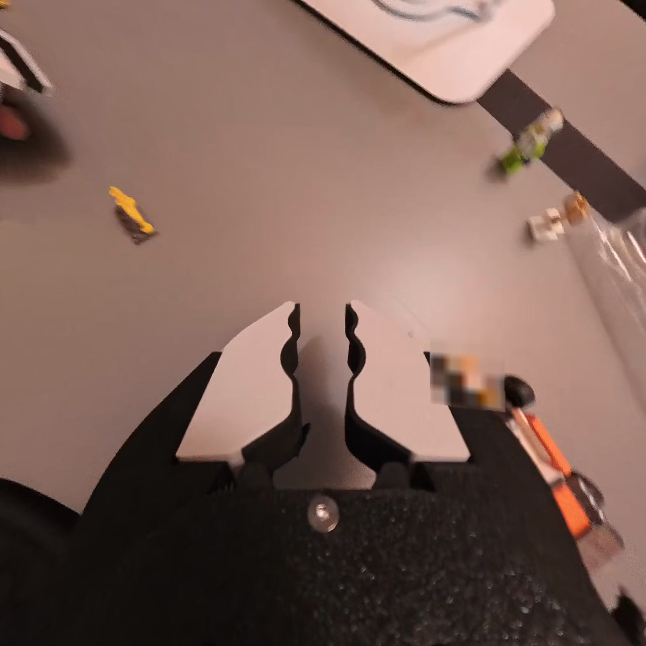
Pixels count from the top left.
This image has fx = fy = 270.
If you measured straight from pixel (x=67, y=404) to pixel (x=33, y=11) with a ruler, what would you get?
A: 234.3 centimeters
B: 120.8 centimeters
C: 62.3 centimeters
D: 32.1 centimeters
D
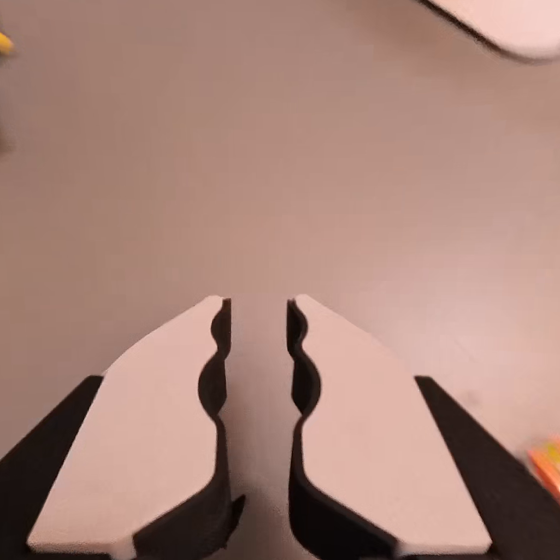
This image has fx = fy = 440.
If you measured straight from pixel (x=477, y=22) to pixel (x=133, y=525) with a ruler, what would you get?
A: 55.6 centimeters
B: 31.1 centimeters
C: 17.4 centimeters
B
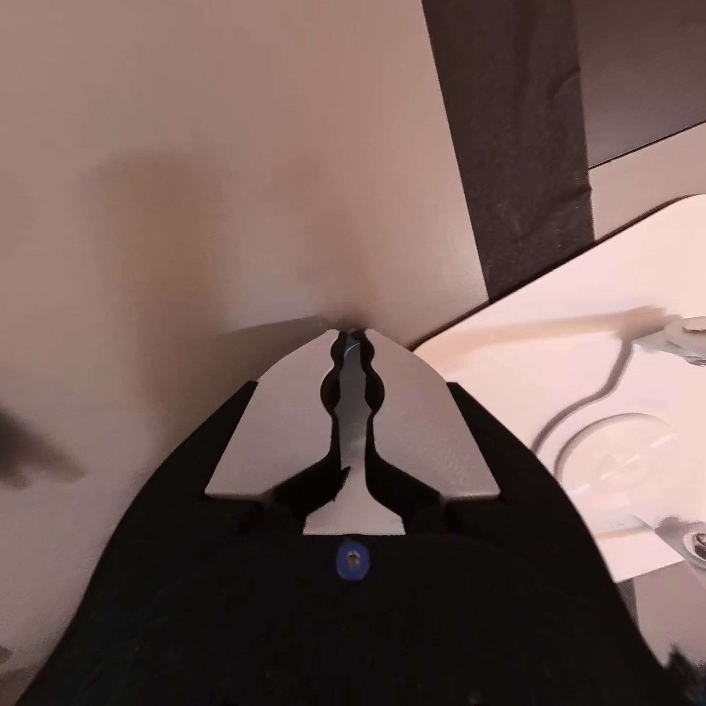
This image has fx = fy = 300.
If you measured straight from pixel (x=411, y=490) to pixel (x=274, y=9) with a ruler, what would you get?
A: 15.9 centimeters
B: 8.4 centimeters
A
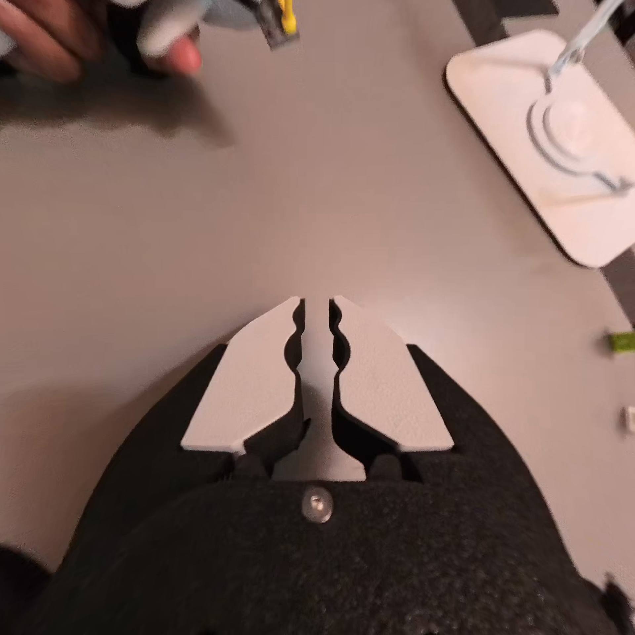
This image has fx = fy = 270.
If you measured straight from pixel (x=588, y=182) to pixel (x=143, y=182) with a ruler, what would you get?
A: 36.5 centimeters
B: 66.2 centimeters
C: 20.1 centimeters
A
